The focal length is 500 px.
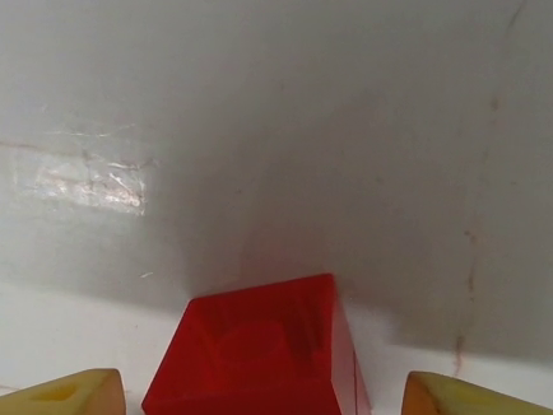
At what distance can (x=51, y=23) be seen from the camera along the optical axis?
0.088 m

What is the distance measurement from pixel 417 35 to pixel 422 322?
0.185 ft

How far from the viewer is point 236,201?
0.322 feet

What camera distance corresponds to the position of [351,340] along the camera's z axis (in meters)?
0.105

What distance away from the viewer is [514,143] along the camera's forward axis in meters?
0.088

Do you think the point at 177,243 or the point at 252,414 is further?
the point at 177,243

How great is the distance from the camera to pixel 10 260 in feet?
0.360

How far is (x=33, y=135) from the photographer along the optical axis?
3.83 inches

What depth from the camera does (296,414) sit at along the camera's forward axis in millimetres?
80

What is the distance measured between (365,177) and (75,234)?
0.061 meters

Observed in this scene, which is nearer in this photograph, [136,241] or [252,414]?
[252,414]

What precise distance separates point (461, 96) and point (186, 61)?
1.88 inches

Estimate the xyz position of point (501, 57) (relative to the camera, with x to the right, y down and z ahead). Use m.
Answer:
(0.036, -0.024, 0.083)

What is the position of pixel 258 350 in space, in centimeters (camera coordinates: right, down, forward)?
(-0.3, 2.6, 9.0)

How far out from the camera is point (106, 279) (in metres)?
0.109

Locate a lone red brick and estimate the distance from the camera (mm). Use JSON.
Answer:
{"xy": [260, 393], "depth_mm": 79}

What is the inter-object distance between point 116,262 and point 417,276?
0.063 m
